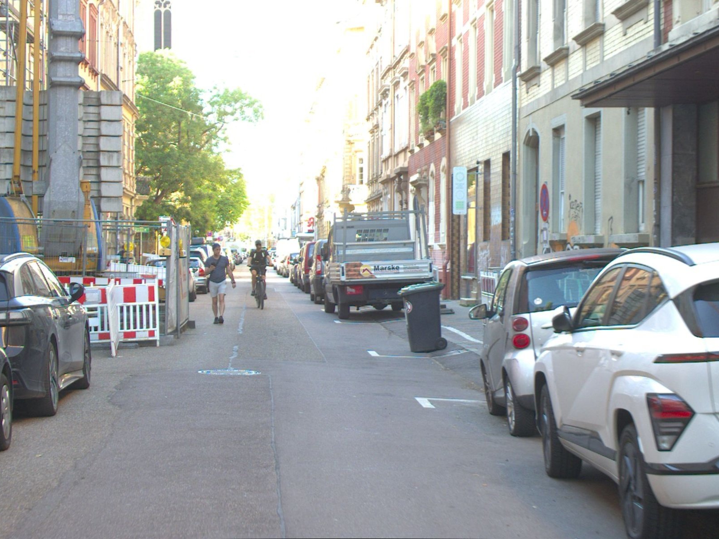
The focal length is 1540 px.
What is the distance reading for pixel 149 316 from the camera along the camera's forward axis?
2475 centimetres

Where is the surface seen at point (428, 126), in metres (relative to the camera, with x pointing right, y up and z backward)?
(2.55, 5.26, -57.13)

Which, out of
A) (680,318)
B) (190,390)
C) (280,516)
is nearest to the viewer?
(680,318)

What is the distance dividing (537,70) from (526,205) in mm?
2900

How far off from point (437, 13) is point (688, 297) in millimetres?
46878

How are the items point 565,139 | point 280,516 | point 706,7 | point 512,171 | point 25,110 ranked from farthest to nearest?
point 512,171
point 565,139
point 25,110
point 706,7
point 280,516

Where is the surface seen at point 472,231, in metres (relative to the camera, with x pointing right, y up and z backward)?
(3.31, 1.11, -45.15)

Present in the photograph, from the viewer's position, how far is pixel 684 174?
21165 millimetres

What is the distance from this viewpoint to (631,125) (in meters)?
24.4

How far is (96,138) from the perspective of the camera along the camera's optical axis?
2866cm

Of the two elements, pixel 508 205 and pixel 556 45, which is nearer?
pixel 556 45

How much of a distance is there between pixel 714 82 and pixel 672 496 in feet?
37.5

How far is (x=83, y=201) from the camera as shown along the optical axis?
86.6ft

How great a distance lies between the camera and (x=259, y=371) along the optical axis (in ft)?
61.5

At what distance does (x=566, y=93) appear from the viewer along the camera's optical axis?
29.7m

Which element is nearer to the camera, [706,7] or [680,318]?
[680,318]

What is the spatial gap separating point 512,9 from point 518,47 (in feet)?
5.90

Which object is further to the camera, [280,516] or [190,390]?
[190,390]

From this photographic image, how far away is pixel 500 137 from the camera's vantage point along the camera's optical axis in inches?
1517

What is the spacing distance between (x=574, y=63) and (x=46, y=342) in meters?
17.3

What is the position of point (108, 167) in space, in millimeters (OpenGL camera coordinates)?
(-4713, 1903, -28867)

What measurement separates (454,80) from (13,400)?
3619 cm

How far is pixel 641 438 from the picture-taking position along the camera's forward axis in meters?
7.98
